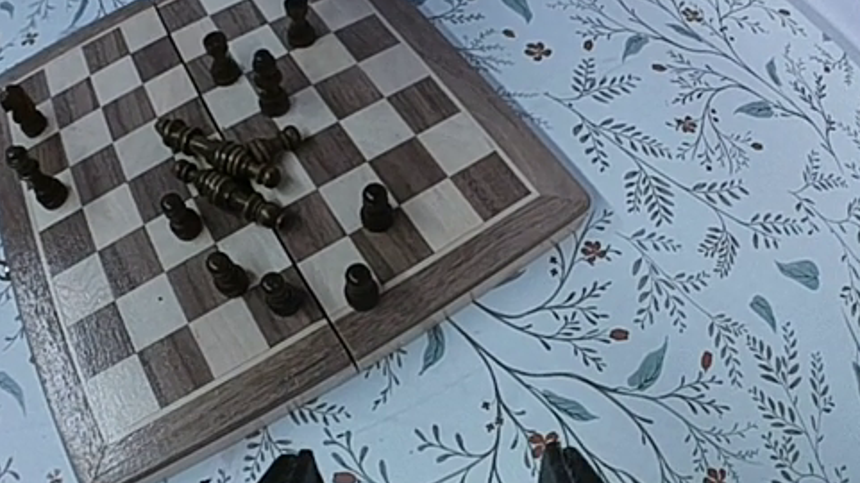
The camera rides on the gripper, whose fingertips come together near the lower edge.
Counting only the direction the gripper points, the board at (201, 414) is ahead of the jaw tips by 11.1 centimeters.
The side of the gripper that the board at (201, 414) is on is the left.
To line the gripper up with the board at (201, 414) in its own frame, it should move 9.7 centimeters to the left and 11.5 centimeters down.
